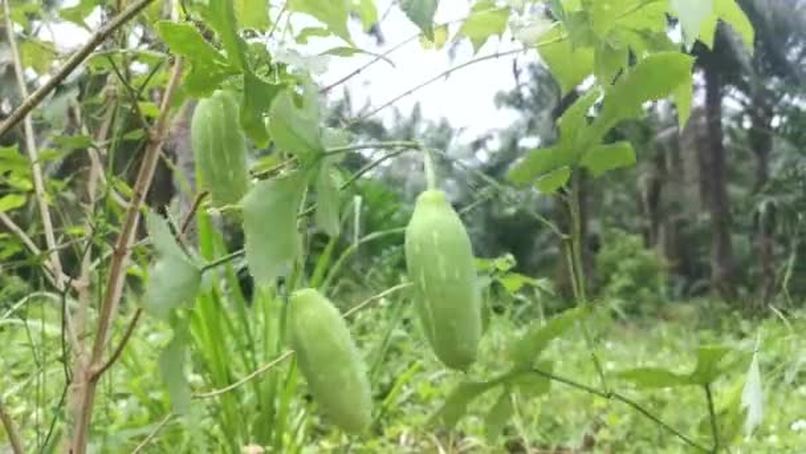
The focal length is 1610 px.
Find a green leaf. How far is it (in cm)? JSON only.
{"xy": [273, 226], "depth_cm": 49.5}
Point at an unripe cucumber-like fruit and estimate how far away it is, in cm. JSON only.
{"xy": [444, 279], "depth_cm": 47.2}
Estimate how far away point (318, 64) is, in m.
0.542
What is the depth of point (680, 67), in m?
0.530
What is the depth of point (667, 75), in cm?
53.3
